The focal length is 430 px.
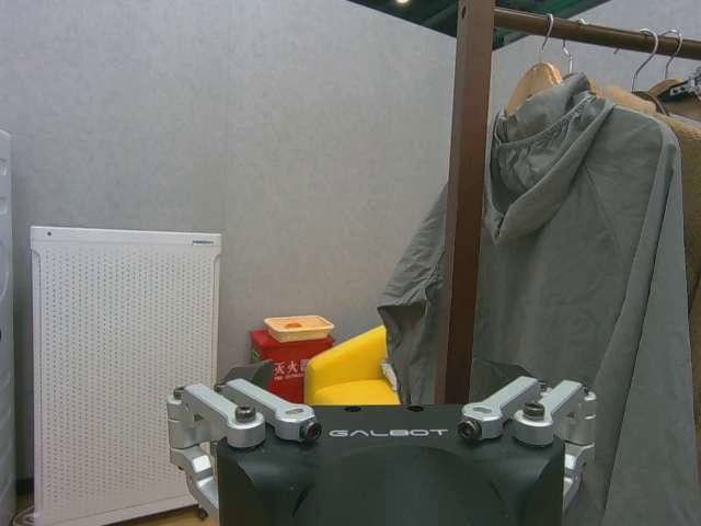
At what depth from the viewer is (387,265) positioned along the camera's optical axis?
2.264m

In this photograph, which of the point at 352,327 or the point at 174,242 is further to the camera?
the point at 352,327

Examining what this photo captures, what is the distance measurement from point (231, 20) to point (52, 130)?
81.1 centimetres

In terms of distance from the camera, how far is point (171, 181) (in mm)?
1715

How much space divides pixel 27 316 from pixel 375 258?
1447 millimetres

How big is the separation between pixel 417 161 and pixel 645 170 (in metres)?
1.978

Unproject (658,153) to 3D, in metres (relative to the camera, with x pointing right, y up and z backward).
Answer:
(0.253, 0.096, -0.354)

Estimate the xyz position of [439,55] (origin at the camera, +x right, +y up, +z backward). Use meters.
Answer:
(0.457, 1.128, -2.258)

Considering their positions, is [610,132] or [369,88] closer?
[610,132]

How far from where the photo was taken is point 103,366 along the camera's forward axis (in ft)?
4.393

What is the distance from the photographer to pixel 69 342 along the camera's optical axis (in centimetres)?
128.5

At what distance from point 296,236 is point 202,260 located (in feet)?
2.002

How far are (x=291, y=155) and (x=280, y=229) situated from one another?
1.111 ft

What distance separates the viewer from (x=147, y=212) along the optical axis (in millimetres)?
1686

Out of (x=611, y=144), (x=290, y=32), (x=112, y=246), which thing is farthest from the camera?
(x=290, y=32)

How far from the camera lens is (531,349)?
17.57 inches

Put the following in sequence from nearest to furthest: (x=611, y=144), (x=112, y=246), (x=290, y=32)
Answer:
(x=611, y=144), (x=112, y=246), (x=290, y=32)

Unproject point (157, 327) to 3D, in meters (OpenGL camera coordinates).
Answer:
(-0.639, -0.187, -1.408)

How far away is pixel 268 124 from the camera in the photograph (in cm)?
187.8

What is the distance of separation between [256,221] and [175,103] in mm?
564

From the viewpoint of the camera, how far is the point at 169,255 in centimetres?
140.5

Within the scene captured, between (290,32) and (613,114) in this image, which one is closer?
(613,114)

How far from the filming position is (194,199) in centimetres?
176.7
